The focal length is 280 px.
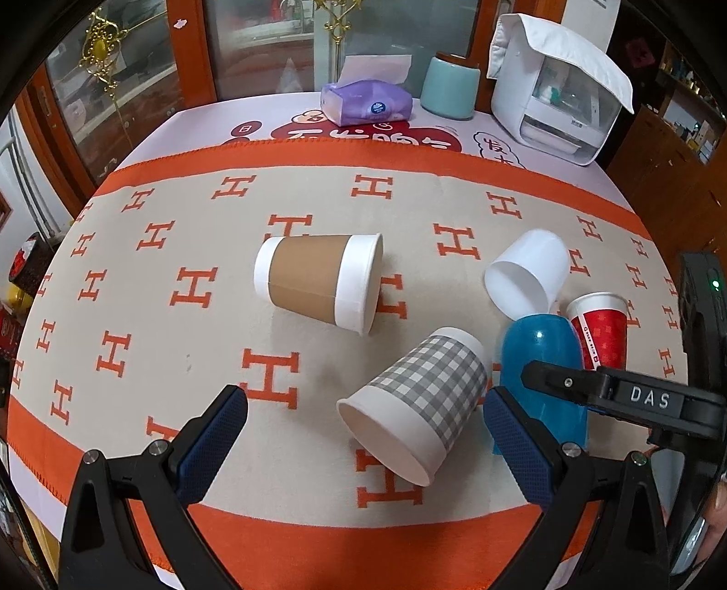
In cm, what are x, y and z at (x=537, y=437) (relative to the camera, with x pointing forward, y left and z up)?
(6.9, -5.6, -4.4)

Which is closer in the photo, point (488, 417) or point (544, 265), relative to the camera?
point (488, 417)

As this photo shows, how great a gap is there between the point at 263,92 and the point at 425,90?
0.388 metres

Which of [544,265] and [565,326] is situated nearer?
[565,326]

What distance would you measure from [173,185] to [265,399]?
0.337m

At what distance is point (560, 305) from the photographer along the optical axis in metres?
0.251

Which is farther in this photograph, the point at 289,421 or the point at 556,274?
the point at 556,274

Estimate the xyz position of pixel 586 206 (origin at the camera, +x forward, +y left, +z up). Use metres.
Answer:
(0.369, -0.399, 0.166)

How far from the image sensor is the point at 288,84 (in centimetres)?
52.6

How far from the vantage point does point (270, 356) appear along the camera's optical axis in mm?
206

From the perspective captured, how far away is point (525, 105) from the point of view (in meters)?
0.373

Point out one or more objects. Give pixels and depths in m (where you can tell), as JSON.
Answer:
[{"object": "grey checked paper cup", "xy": [419, 401], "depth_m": 0.133}, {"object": "purple tissue pack", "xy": [364, 102], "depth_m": 0.381}, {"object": "white plastic cup", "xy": [528, 278], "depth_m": 0.202}, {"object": "brown-sleeved cup", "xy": [318, 282], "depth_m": 0.180}, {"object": "white appliance", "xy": [556, 95]}, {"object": "teal canister", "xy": [451, 86], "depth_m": 0.409}]

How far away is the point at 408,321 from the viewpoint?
0.230 m

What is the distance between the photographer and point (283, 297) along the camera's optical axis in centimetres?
19.3

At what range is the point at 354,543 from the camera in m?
0.137

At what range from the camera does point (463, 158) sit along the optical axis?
1.243ft

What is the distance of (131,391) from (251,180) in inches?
10.92

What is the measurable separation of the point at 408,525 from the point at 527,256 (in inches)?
9.01
